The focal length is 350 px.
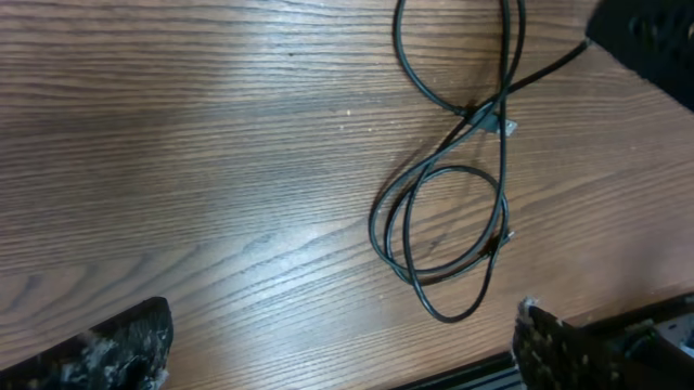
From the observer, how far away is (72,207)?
205mm

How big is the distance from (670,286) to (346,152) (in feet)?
1.619

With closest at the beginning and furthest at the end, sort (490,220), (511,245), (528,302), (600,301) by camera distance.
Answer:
(490,220) < (511,245) < (528,302) < (600,301)

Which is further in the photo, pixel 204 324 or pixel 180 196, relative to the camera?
pixel 204 324

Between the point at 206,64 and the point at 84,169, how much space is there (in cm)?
9.2

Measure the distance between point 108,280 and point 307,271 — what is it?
0.133 meters

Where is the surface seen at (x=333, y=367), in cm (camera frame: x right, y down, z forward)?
(-1.4, 15.8, 32.3)

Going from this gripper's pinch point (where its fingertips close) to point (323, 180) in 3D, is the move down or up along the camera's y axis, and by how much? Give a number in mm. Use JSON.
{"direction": "up", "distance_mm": 44}

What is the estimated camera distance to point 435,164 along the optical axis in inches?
10.64

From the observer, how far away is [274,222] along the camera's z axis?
0.815 ft

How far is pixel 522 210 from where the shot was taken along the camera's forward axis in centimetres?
31.8

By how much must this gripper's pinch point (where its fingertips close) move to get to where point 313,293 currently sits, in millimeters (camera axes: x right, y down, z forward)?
(-27, 44, 187)

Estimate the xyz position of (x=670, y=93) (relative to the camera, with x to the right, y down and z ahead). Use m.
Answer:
(0.119, -0.038, 0.129)

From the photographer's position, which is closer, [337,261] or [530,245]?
[337,261]

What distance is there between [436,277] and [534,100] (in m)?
0.169

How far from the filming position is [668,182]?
14.48 inches

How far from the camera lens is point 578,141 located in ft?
1.005

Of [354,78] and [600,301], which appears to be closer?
[354,78]

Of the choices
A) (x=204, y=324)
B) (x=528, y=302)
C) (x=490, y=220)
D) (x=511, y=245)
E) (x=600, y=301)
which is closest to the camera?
(x=204, y=324)

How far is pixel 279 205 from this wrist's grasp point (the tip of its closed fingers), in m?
0.159

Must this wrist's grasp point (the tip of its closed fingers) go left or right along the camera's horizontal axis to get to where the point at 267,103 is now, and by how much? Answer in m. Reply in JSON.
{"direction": "left", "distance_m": 0.049}

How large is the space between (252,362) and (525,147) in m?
0.289

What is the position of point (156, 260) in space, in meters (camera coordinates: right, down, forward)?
(-0.127, 0.043, 0.233)

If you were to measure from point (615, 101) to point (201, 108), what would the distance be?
0.333 metres

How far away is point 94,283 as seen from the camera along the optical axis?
8.90 inches

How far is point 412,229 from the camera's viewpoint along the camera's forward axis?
0.288 metres

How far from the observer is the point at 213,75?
201 mm
